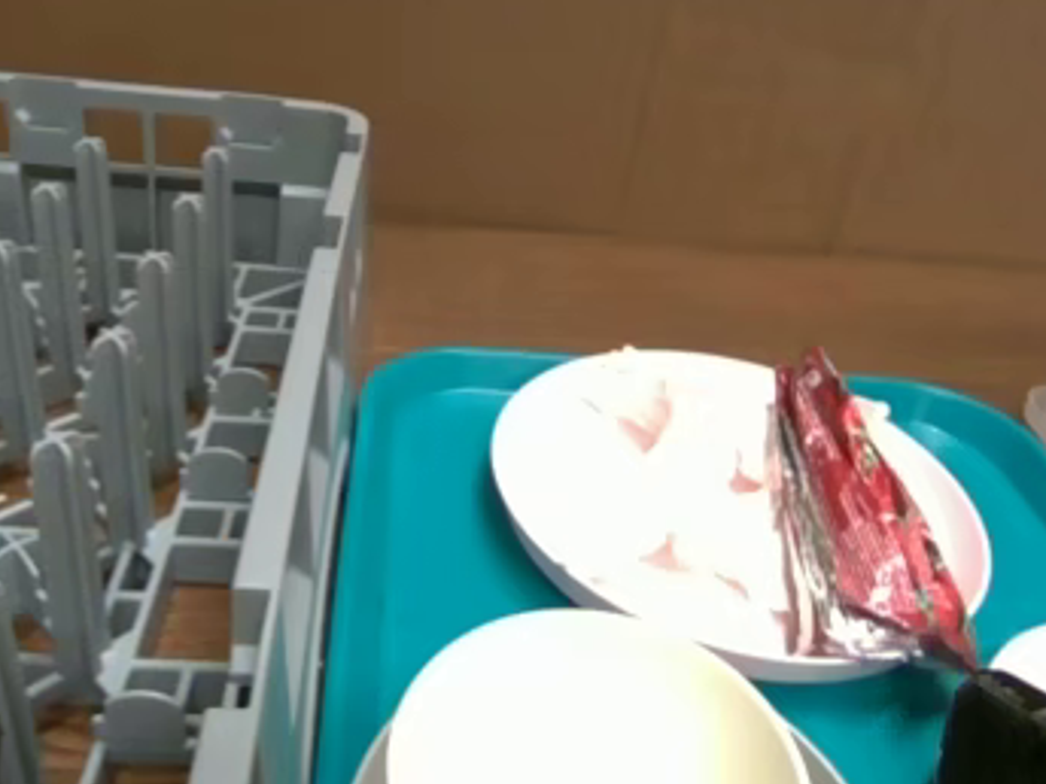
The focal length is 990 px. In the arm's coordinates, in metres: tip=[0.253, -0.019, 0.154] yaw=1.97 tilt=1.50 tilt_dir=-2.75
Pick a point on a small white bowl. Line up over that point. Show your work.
Small white bowl: at (597, 779)
Going straight down, the gripper lands: below the image
Error right in the image ≈ 0.034 m
Error up in the image ≈ 0.054 m
Image right, in the arm's axes = (cos(yaw), sin(yaw)) = (cos(1.97), sin(1.97)) = (-0.389, 0.921)
Image up, in the arm's axes = (-sin(yaw), cos(yaw)) = (-0.921, -0.389)
Move = error right × image right + error up × image up = 0.034 × (-0.389, 0.921) + 0.054 × (-0.921, -0.389) = (-0.063, 0.010) m
Goal = tip + move = (0.253, -0.019) + (-0.063, 0.010) = (0.190, -0.009) m
Length of the move = √((-0.063)² + 0.010²) = 0.064 m
Lined up to begin with (within 0.02 m)? 0.064 ≥ 0.02, so no
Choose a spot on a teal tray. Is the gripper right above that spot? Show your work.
Teal tray: at (433, 566)
Going straight down, the gripper lands: below the image
Error right in the image ≈ 0.005 m
Error up in the image ≈ 0.201 m
Image right, in the arm's axes = (cos(yaw), sin(yaw)) = (cos(1.97), sin(1.97)) = (-0.389, 0.921)
Image up, in the arm's axes = (-sin(yaw), cos(yaw)) = (-0.921, -0.389)
Move = error right × image right + error up × image up = 0.005 × (-0.389, 0.921) + 0.201 × (-0.921, -0.389) = (-0.187, -0.074) m
Goal = tip + move = (0.253, -0.019) + (-0.187, -0.074) = (0.066, -0.093) m
Length of the move = √((-0.187)² + (-0.074)²) = 0.201 m
Lined up (within 0.02 m)? 0.201 ≥ 0.02, so no
